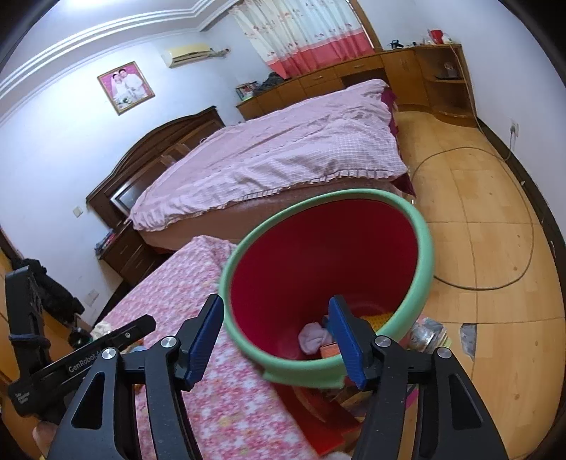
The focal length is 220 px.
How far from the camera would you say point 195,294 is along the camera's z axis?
31.2 centimetres

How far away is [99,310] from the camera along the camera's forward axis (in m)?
1.542

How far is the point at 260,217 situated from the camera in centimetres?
78.8

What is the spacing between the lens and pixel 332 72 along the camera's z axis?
80.67 inches

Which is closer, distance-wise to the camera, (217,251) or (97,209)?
(217,251)

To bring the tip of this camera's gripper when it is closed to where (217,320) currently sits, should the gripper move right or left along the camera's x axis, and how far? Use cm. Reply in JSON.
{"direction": "left", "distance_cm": 3.3}

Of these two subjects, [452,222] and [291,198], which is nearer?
[291,198]

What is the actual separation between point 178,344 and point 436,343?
41.0 cm

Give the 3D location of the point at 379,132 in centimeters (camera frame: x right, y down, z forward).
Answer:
(31.1, -33.9, 56.1)

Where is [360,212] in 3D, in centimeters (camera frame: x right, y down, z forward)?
(11.2, -4.1, 28.4)

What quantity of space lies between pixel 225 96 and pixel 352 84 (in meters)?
1.911

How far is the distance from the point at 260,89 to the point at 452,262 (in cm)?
320.7

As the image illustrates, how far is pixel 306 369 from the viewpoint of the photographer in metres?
0.150

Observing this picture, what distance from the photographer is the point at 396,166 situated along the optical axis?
19.34 inches

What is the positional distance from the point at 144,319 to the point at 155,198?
167.6 centimetres

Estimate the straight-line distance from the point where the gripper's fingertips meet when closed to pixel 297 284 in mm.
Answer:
244

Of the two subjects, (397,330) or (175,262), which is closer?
(397,330)

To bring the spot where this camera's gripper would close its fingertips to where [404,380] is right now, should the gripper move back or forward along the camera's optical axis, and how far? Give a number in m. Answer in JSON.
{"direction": "back", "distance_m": 0.077}

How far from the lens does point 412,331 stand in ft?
1.060

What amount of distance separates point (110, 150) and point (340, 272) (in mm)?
2423

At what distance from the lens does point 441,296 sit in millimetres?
608

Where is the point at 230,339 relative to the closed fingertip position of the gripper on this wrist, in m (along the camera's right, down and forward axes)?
(-0.056, 0.074, 0.098)

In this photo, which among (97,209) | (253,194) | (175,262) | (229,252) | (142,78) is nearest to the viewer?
(175,262)

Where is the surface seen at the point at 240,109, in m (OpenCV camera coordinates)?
(-0.612, -2.120, 2.998)

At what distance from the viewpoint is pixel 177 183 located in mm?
1542

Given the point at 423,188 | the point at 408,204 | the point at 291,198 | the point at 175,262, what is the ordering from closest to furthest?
the point at 408,204 < the point at 175,262 < the point at 291,198 < the point at 423,188

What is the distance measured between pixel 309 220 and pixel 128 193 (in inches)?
83.41
